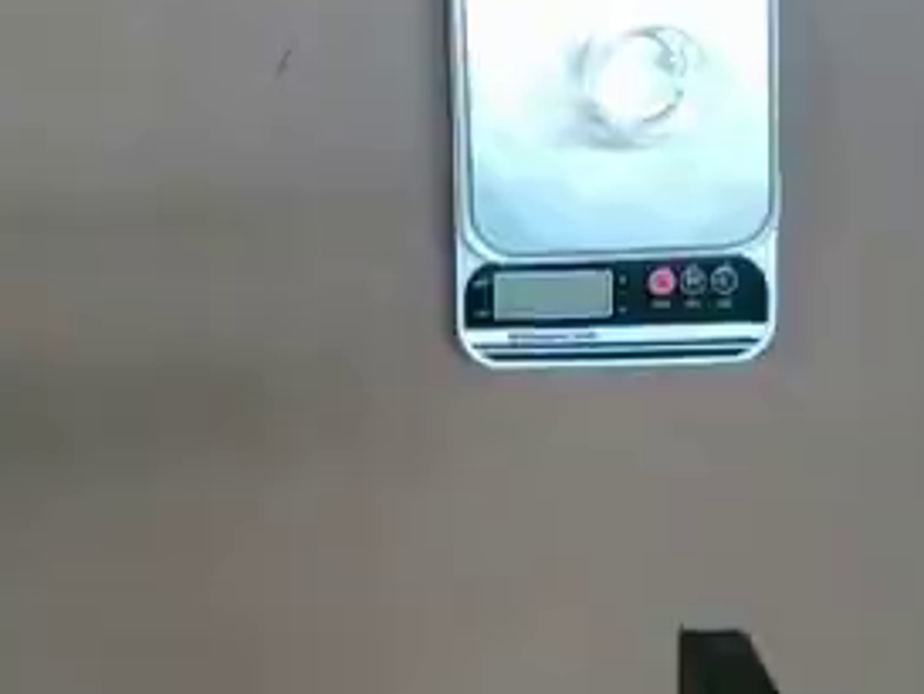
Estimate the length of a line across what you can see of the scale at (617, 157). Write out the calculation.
Actual size ≈ 14.3 cm
Opposite edges: (452, 144), (777, 139)
Size in the image = √((777 - 452)² + (144 - 139)²) = 325 px
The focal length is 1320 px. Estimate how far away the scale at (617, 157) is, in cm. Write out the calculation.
Distance = focal length · actual size / size in the image = 1320 · 14.3 / 325 = 58.1 cm
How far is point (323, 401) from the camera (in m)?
0.628
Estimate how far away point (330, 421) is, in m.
0.630
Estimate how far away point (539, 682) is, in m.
0.644
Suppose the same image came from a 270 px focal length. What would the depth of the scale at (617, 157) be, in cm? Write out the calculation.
Distance = focal length · actual size / size in the image = 270 · 14.3 / 325 = 11.9 cm
